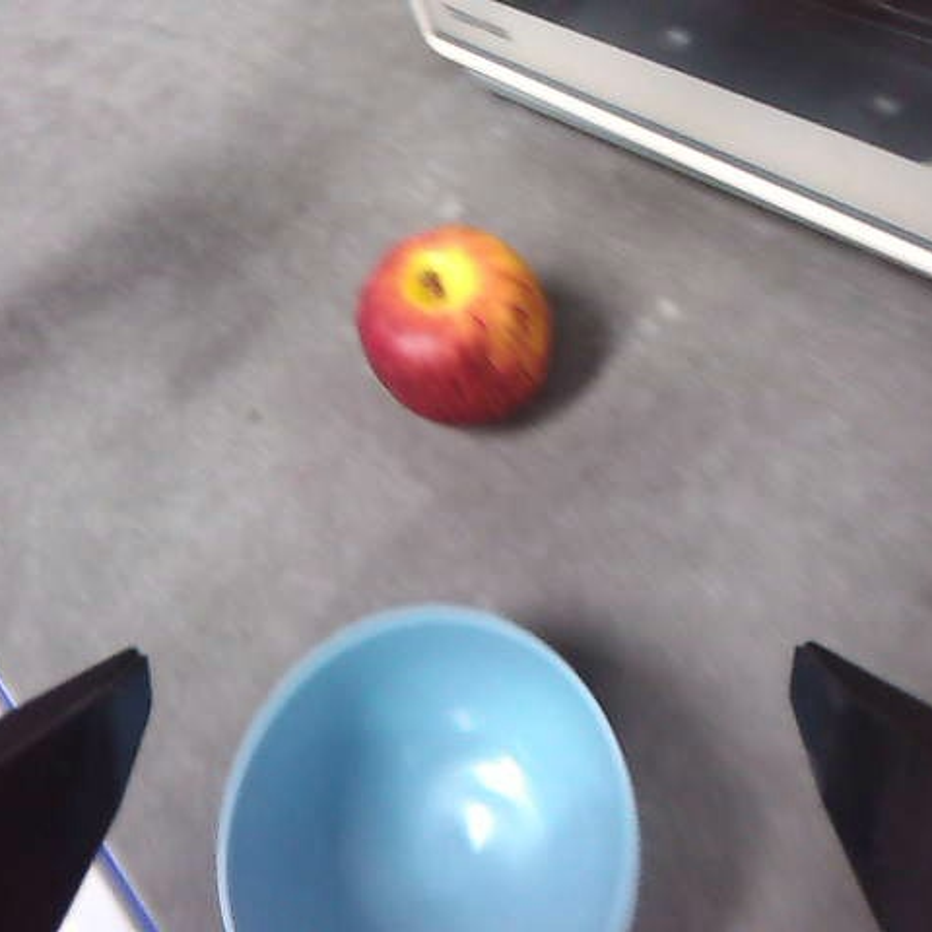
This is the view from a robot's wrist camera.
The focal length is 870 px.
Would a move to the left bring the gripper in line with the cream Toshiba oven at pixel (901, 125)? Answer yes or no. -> no
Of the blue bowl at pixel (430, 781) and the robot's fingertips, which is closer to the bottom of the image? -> the blue bowl at pixel (430, 781)
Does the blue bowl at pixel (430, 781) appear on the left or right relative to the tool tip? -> left
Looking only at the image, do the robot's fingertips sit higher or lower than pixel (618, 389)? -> lower
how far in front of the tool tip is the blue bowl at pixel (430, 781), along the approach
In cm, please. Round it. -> 14 centimeters
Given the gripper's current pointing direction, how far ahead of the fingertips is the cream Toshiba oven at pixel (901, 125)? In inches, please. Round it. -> 7 inches
